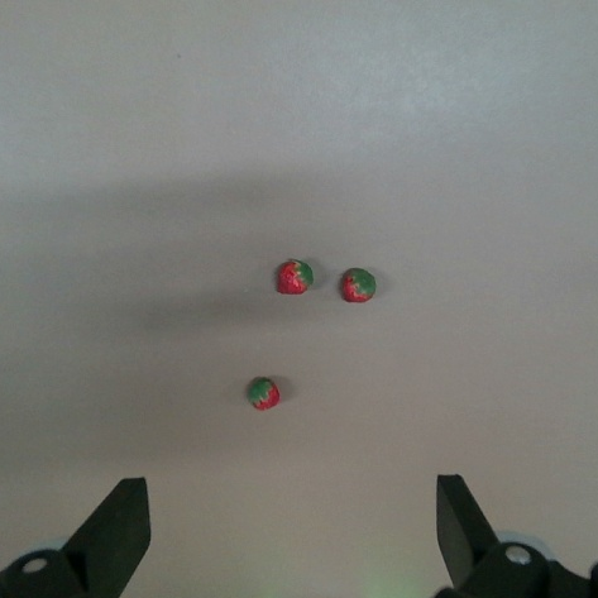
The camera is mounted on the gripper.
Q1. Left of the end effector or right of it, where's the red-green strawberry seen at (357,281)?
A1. right

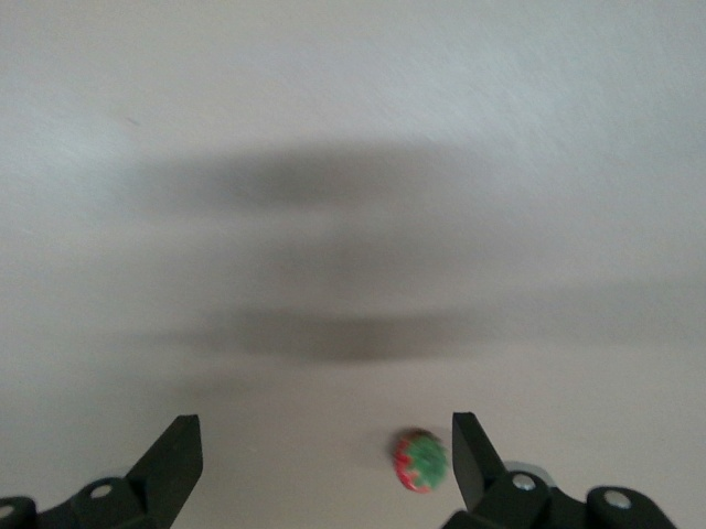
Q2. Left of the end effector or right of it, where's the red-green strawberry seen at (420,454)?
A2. right

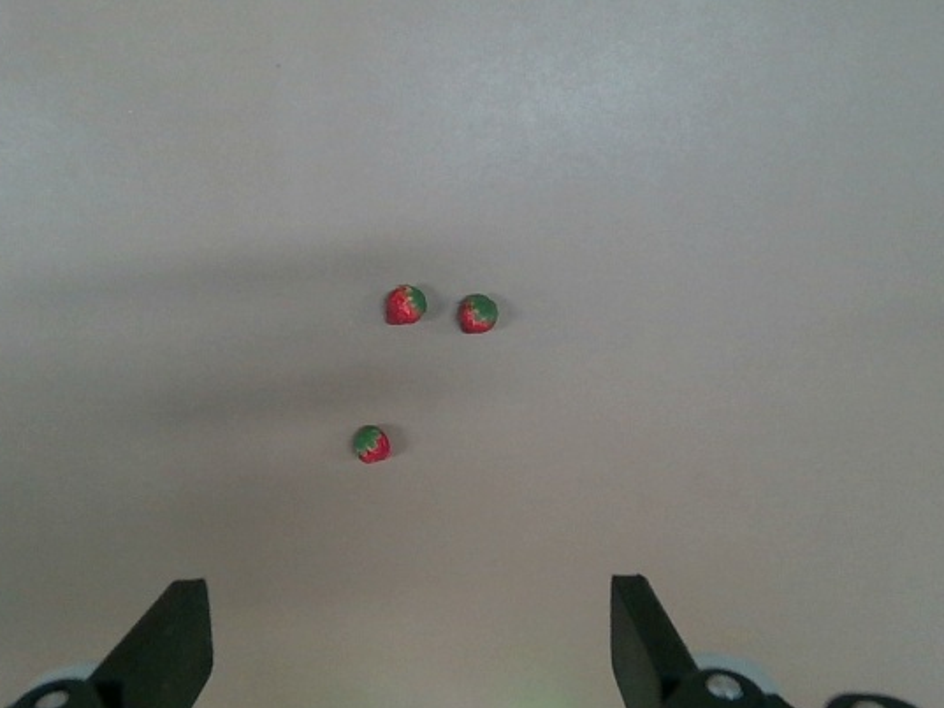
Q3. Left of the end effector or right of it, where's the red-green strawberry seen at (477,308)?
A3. right

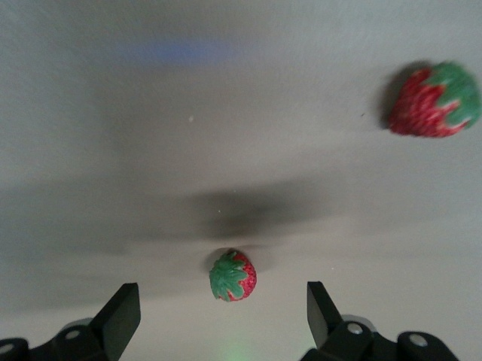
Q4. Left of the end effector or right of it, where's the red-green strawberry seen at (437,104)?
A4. right

